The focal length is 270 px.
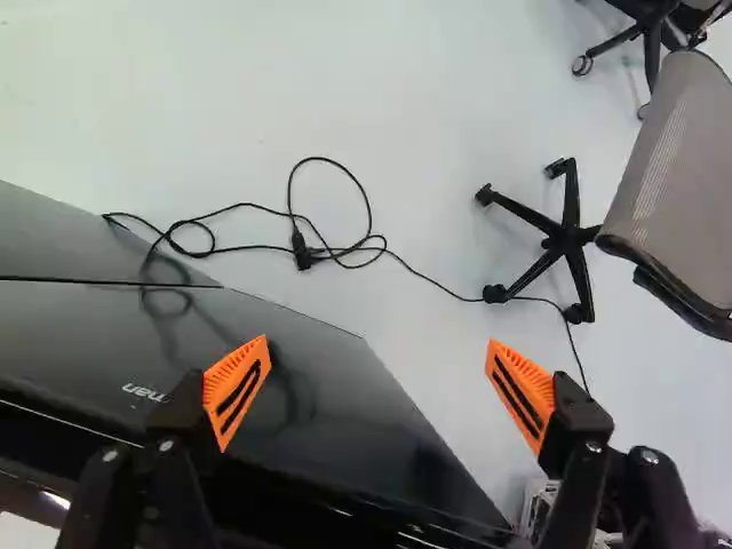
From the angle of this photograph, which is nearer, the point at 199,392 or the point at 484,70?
the point at 199,392

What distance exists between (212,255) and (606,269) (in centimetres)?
154.2

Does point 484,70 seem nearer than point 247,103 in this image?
No

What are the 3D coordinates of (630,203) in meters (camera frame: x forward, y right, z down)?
(0.505, 0.478, -0.159)

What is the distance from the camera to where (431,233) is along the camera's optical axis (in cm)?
100.9

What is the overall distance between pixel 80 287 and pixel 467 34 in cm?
142.5

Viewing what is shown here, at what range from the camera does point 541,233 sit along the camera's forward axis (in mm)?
1099

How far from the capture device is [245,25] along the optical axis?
0.90m

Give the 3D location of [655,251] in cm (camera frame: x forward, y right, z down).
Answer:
(48.9, 51.1, -6.6)

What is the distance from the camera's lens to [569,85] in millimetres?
1144

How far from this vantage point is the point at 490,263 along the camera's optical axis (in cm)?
105.2

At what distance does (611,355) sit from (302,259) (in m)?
1.33

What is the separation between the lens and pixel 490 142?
41.84 inches

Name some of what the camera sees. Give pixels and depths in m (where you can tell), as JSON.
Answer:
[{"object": "black cable", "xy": [333, 245]}, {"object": "office chair", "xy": [561, 235], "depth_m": 0.945}]

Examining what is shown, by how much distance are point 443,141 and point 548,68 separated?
61.2 centimetres

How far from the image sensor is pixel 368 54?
974 millimetres

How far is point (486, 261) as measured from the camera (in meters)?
1.05
